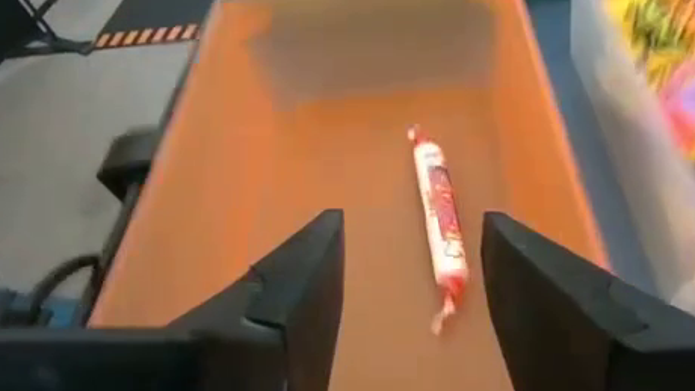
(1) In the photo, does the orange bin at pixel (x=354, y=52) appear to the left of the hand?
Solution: yes
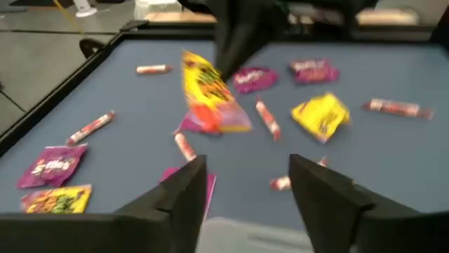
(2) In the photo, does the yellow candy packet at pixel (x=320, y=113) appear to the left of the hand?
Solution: no
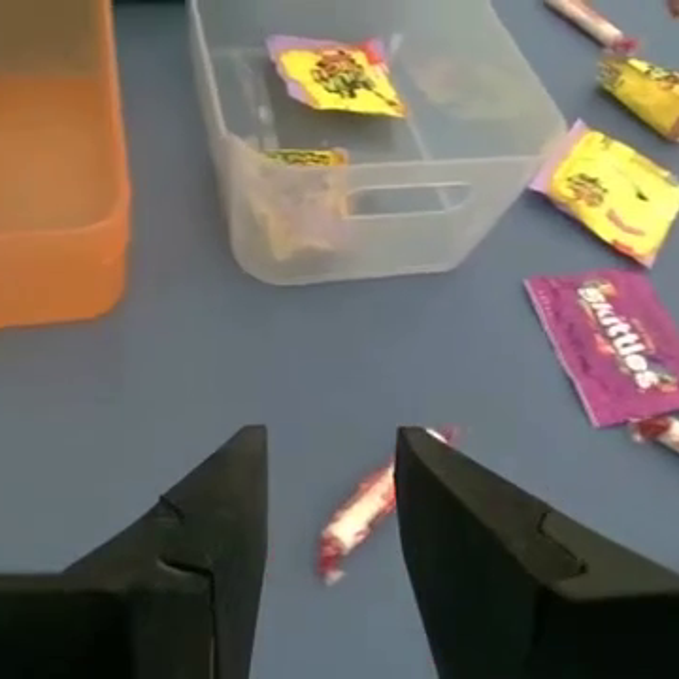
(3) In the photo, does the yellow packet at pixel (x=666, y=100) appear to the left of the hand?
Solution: no
